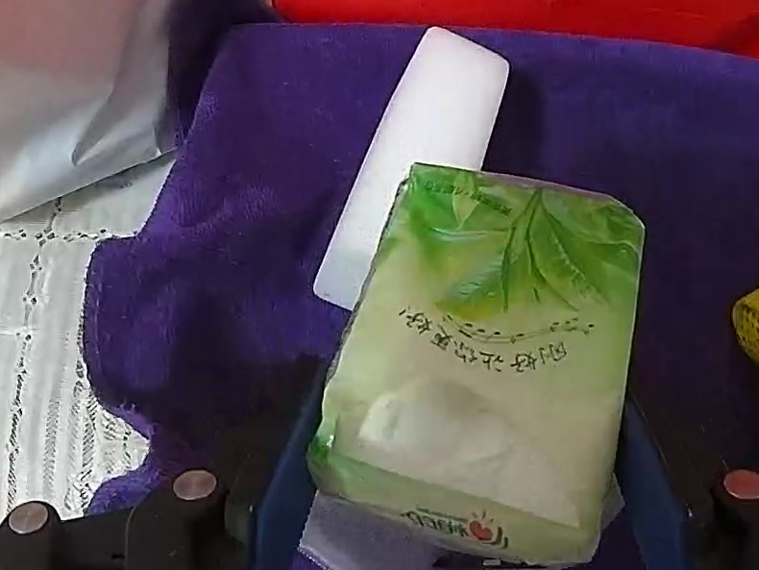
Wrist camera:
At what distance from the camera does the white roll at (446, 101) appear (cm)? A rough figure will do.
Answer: 16 centimetres
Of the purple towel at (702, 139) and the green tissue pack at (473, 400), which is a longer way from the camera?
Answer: the purple towel
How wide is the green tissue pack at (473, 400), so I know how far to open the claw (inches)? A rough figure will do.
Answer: 2 inches
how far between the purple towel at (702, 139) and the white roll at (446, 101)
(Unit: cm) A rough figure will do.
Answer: 12 centimetres
